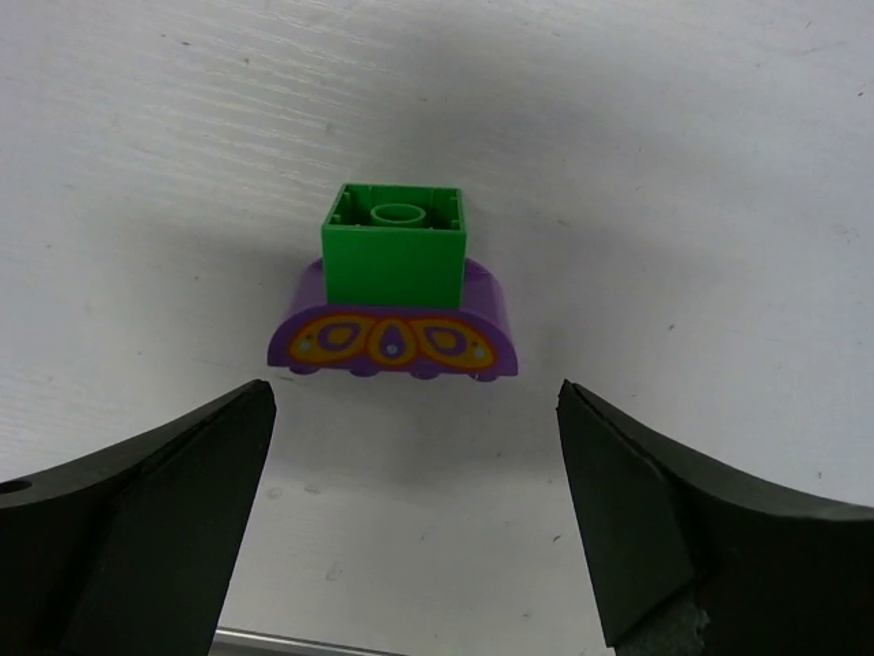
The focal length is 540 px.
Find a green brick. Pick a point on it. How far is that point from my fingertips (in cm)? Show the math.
Where the fingertips would meet: pixel (414, 395), depth ≈ 14.9 cm
Green brick: pixel (392, 239), depth ≈ 11.7 cm
Forward = object depth - fingertip depth = 11.7 - 14.9 = -3.2 cm
Right of the fingertips ≈ -0.3 cm
Down from the fingertips ≈ -3.8 cm
Straight-line distance = √(forward² + right² + down²) = √((-3.2)² + (-0.3)² + (-3.8)²) = 5.0 cm
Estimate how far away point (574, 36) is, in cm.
12.4
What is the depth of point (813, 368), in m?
0.174
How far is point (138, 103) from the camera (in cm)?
13.1
